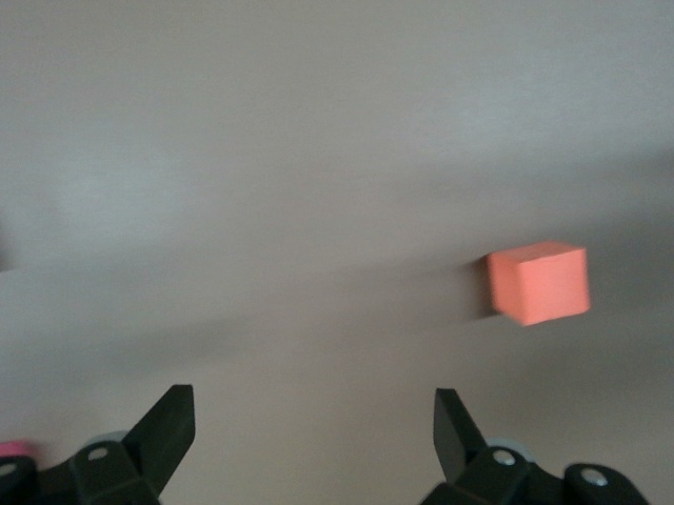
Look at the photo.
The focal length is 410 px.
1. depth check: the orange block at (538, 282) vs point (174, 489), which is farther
point (174, 489)
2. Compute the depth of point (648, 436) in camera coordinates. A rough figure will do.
47 cm
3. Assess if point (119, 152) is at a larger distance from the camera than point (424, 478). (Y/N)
N
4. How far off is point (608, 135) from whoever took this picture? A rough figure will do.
40 cm
